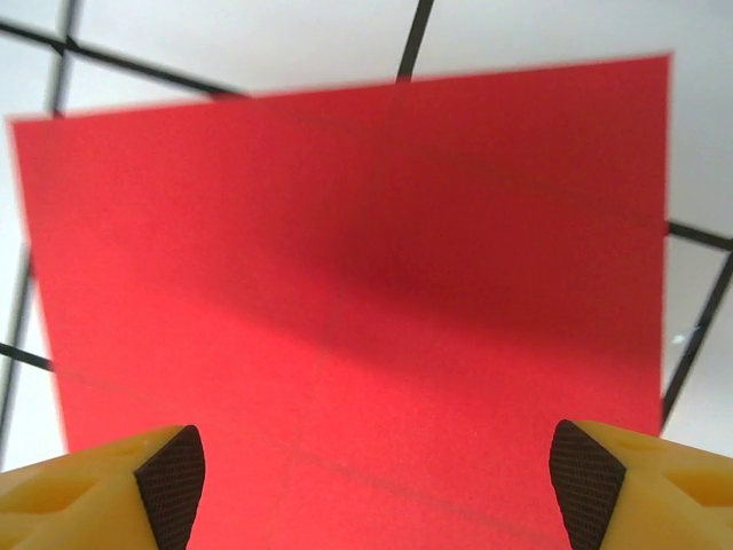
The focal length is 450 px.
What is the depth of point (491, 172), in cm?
12.4
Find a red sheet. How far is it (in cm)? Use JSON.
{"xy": [372, 283], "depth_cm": 13.3}
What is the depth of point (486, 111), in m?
0.122
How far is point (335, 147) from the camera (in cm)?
12.8
